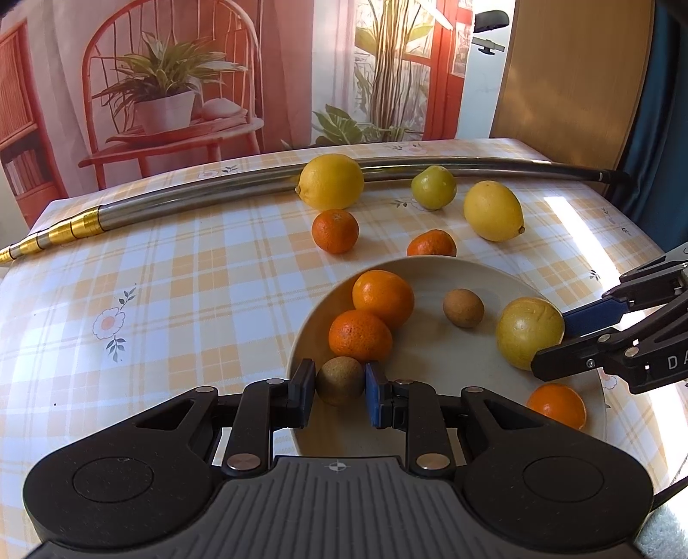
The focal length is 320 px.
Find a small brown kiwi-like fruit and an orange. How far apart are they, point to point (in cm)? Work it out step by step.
Small brown kiwi-like fruit: pixel (339, 380), depth ≈ 13.9 cm
Orange: pixel (557, 406), depth ≈ 13.9 cm
Offset across the image ≈ 12.3 cm
Depth offset = 13.9 - 13.9 = 0.0 cm
Distance = sqrt(offset across the image^2 + depth offset^2) = sqrt(12.3^2 + 0.0^2) = 12.3 cm
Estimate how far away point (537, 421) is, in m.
0.07
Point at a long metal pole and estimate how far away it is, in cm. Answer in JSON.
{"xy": [193, 201], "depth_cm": 30.0}
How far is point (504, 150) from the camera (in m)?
0.49
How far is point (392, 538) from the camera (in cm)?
4.0
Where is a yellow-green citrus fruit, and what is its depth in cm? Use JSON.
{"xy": [526, 331], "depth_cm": 16.8}
